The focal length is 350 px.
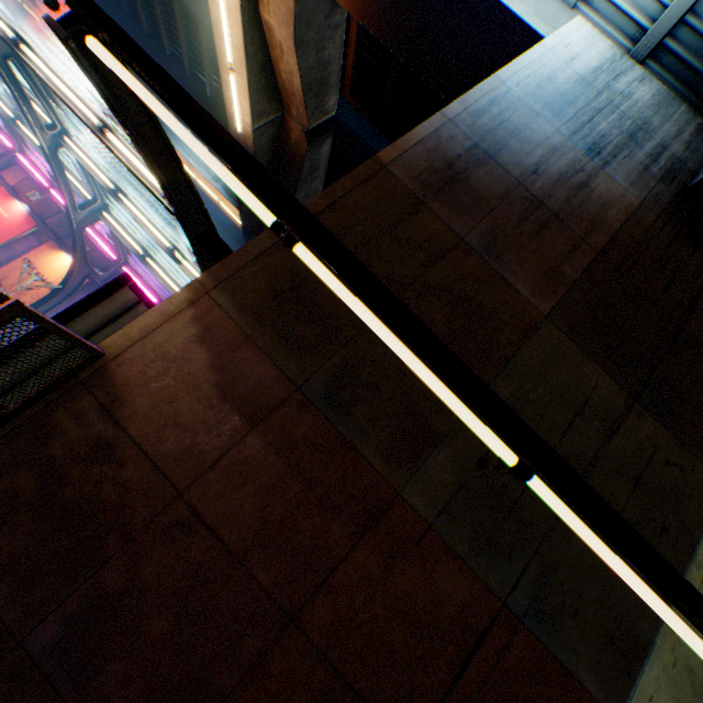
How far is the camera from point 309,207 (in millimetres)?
4512

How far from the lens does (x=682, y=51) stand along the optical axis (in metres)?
6.54

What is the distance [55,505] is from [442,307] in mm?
4434

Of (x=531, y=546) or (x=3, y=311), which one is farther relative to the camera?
(x=531, y=546)

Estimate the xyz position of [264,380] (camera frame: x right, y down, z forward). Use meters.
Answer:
(-0.94, 0.31, 3.77)

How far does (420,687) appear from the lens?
126 inches

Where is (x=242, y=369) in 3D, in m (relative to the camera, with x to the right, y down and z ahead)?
(-1.17, 0.19, 3.76)

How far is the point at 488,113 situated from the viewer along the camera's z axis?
5633 millimetres

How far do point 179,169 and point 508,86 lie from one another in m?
5.48

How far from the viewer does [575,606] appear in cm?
365

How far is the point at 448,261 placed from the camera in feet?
15.3

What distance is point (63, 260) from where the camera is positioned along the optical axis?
1545cm

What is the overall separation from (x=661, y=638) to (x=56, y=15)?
4237cm

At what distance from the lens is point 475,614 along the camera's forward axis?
11.4 feet

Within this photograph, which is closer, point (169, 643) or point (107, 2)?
point (169, 643)

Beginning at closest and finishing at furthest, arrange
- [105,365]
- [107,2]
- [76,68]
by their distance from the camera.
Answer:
1. [105,365]
2. [107,2]
3. [76,68]

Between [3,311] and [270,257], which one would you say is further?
[270,257]

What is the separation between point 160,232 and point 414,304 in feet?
27.1

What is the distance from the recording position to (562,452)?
4141 mm

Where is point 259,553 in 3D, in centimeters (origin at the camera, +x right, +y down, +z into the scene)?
(-86, 189, 329)

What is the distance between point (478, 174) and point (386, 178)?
1456 millimetres

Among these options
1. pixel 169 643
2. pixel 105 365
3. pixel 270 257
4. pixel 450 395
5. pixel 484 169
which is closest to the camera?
pixel 450 395

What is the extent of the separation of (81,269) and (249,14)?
1058 centimetres
